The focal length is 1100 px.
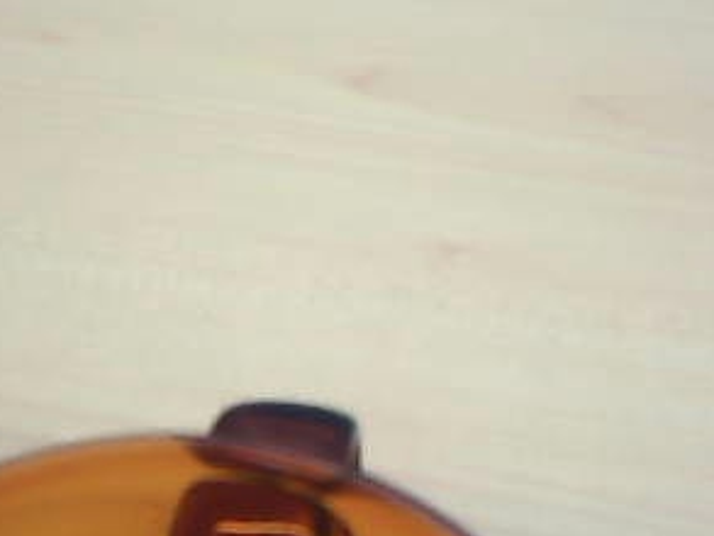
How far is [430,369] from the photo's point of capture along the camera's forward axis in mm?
225

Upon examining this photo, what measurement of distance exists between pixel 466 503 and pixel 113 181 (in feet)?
0.41

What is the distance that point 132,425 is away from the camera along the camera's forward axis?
20.4 cm

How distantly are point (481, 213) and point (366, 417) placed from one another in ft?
0.26

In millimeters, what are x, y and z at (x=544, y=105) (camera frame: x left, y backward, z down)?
(-53, -320, -46)

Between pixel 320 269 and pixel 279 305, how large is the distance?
0.055ft

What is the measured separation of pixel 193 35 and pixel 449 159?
95 millimetres

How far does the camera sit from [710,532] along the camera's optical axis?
0.20 m

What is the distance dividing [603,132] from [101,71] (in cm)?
14.1

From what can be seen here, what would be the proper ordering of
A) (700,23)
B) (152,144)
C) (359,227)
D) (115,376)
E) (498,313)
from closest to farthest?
(115,376) → (498,313) → (359,227) → (152,144) → (700,23)

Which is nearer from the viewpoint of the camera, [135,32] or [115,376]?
[115,376]

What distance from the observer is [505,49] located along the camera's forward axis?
1.142ft

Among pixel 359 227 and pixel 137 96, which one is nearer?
pixel 359 227

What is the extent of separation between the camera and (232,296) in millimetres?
237

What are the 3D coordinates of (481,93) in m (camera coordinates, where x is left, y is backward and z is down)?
(-0.036, -0.324, -0.050)

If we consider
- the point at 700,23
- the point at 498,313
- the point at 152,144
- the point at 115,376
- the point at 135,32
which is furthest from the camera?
the point at 700,23

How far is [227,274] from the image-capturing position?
0.24 meters

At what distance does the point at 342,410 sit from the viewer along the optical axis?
212 mm

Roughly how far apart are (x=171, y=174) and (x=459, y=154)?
7.6 cm

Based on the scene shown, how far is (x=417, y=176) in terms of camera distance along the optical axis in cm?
28.3

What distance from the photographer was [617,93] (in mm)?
332

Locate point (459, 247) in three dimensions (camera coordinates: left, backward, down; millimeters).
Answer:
(-24, -260, -5)
